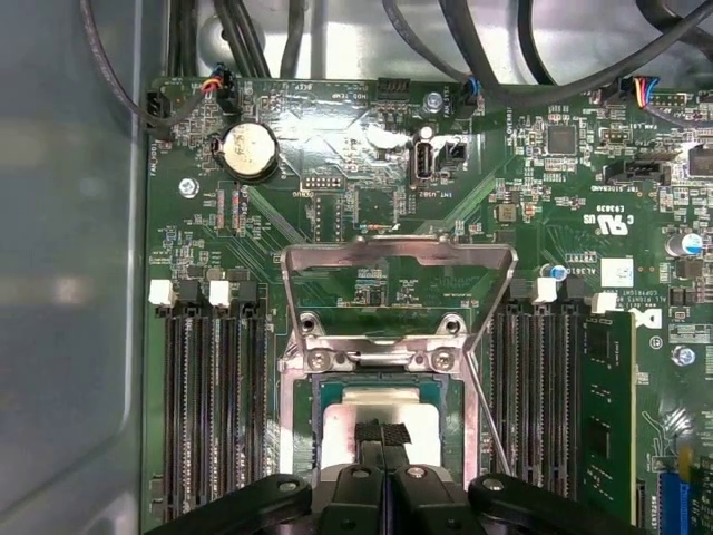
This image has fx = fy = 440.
Range to the socket seen at (379, 357)?
A) 6.4 centimeters
B) 3.9 centimeters
C) 10.3 centimeters
D) 16.7 centimeters
D
How much distance separates the camera from the point at (181, 407)?
A) 16.7 centimeters
B) 8.7 centimeters
C) 32.2 centimeters
D) 61.9 centimeters
A
Estimate how far from the lens the point at (525, 363) is.
A) 144.7 centimeters
B) 17.1 centimeters
C) 34.9 centimeters
D) 71.0 centimeters
B
